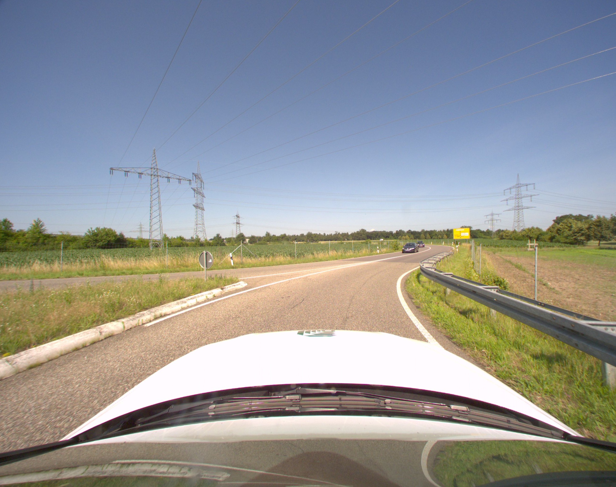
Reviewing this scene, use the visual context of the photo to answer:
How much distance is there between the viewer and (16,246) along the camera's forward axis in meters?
64.2

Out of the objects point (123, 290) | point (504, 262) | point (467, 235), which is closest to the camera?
point (123, 290)

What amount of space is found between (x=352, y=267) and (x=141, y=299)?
11.7 metres

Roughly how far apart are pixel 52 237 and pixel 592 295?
111 m

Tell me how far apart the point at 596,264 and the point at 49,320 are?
36936 mm

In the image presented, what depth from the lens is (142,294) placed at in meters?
5.73

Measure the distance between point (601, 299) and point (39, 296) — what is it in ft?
61.7

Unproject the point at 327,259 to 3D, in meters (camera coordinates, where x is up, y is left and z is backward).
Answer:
(-1.46, -1.91, -21.80)

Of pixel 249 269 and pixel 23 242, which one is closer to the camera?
pixel 249 269

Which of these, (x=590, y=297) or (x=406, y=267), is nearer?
(x=590, y=297)

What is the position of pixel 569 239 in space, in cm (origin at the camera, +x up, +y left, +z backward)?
(114, -7150, -6155)

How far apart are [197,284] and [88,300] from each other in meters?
2.50

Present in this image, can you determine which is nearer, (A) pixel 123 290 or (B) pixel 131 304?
(B) pixel 131 304

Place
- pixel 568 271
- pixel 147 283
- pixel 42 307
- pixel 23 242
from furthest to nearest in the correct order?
1. pixel 23 242
2. pixel 568 271
3. pixel 147 283
4. pixel 42 307

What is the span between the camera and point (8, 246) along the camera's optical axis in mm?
63043

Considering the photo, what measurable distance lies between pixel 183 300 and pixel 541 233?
11042cm

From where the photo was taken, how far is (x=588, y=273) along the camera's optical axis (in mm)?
16489

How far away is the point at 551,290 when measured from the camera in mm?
11063

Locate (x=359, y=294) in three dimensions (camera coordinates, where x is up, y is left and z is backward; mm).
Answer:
(-1512, -1556, -6991)

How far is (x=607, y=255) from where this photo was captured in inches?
1205

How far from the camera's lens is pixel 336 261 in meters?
20.9

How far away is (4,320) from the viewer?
4032 mm

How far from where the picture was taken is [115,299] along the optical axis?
4.82m
